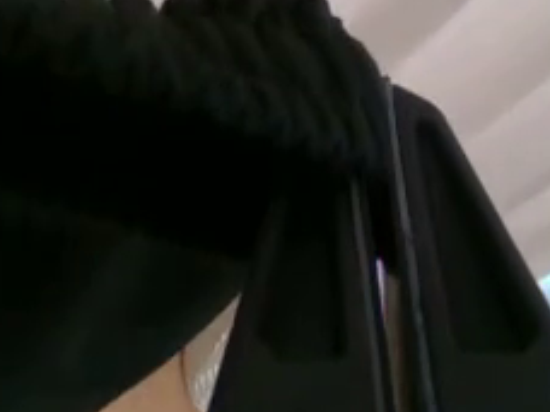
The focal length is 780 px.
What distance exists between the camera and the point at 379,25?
921 mm

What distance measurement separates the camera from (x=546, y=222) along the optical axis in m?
1.379

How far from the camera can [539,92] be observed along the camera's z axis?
1.039 meters

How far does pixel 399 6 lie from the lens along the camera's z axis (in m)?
0.889

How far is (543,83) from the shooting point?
1.017 meters
